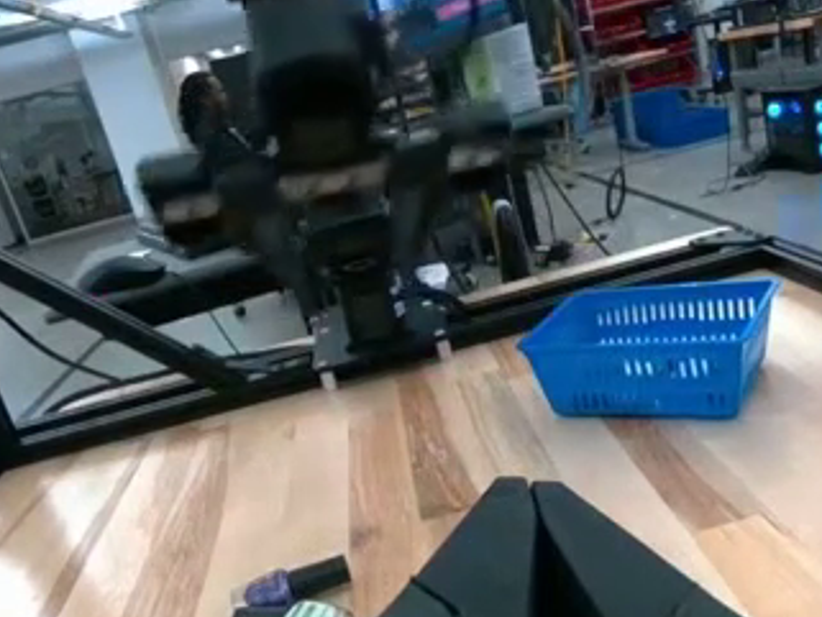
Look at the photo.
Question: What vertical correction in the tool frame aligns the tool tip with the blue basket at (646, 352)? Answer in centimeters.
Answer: 11.7 cm down

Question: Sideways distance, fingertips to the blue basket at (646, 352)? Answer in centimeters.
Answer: 10.9 cm right

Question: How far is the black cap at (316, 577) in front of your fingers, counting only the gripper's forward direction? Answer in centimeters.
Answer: 27.7 cm

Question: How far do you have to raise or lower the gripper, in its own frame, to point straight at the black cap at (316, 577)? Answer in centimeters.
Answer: 20.2 cm down

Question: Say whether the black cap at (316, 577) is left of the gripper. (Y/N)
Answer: Y

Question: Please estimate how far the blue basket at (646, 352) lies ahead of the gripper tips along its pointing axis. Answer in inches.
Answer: 15.6 in

